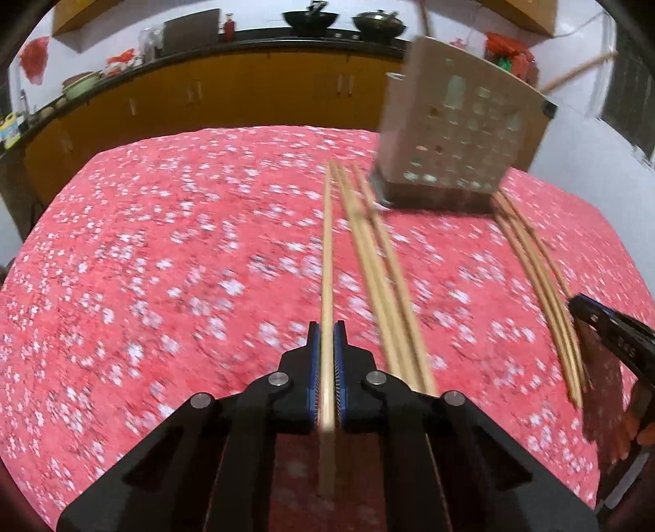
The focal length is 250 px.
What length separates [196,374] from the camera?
4.19 inches

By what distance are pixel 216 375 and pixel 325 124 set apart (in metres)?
1.33

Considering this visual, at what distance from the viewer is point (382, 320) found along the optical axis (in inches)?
5.31

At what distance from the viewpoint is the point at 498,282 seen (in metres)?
0.16

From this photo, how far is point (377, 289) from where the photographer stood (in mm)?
150

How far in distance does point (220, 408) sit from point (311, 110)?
133.3cm

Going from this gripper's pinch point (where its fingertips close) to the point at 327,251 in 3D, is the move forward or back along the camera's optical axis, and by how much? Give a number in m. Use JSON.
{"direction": "forward", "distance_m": 0.029}

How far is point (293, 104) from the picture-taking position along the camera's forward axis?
1.07 meters

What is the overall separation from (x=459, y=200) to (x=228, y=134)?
285 mm

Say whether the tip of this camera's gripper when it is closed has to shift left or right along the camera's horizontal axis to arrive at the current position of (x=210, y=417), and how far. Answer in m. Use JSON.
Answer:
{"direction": "left", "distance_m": 0.034}

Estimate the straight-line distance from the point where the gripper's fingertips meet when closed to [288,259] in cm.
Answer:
5.4

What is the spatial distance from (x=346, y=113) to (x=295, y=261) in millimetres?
1259

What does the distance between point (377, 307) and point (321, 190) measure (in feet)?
0.39

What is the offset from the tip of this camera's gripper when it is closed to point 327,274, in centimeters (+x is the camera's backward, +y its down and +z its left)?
(-1.4, -3.0, 0.0)

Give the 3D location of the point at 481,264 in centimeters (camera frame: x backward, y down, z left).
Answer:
(-17.3, -0.1, -12.2)

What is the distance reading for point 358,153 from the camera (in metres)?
0.26

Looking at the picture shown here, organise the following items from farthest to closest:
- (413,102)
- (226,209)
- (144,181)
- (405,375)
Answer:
(144,181) → (226,209) → (413,102) → (405,375)

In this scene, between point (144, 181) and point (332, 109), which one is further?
point (332, 109)

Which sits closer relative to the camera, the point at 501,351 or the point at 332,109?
the point at 501,351

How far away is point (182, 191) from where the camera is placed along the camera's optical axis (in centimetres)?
19.8

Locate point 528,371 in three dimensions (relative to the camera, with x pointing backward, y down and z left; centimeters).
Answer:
(-11.8, 7.1, -13.5)

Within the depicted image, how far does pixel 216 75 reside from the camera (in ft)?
2.86

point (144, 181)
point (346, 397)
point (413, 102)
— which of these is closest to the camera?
point (346, 397)

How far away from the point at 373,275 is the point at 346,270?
0.67 inches

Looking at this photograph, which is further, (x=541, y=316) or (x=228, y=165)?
(x=228, y=165)

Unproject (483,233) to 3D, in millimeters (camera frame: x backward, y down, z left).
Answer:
(-199, -30, -144)

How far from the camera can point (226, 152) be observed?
24.6cm
